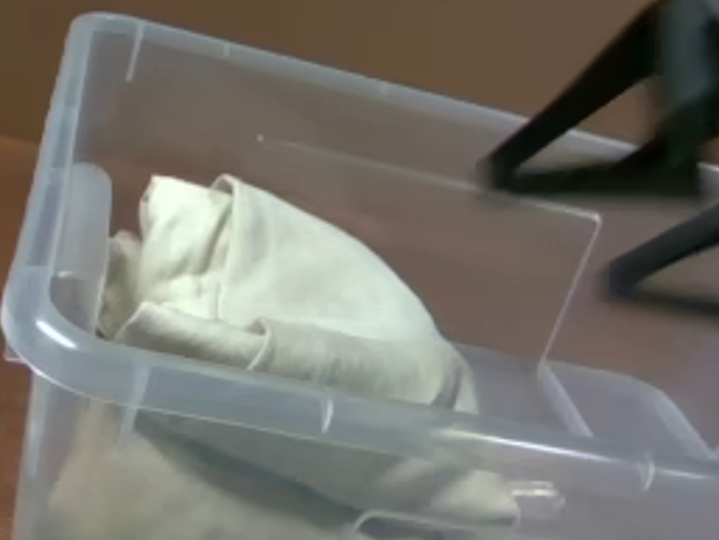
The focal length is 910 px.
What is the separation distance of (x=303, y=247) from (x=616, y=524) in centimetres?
18.9

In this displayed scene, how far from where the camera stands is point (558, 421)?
509 mm

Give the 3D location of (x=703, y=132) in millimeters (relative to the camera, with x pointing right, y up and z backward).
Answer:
(93, 38, -276)

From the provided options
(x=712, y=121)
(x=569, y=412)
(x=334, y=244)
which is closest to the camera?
(x=712, y=121)

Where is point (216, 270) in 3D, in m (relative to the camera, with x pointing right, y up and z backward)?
(-0.060, 0.000, -0.373)

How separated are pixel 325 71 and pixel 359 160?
48mm

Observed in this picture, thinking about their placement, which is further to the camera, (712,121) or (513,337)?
(513,337)

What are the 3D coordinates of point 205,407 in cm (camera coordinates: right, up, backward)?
(-3.4, -3.0, -19.5)

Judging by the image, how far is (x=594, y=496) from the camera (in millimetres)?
237

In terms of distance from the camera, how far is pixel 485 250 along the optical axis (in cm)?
50.1

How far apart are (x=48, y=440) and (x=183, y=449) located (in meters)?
0.04

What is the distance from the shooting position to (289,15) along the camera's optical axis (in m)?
0.59

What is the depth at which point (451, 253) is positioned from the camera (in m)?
0.50

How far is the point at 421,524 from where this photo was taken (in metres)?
0.25

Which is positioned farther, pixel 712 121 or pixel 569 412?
pixel 569 412

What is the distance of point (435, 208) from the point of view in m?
0.48

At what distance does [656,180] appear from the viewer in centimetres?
28.0

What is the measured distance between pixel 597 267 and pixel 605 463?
30.5 centimetres

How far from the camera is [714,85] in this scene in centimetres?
28.5

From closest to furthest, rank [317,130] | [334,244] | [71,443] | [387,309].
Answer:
[71,443], [387,309], [334,244], [317,130]

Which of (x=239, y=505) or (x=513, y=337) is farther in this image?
(x=513, y=337)

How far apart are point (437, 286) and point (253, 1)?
220mm

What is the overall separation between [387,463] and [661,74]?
0.15 m
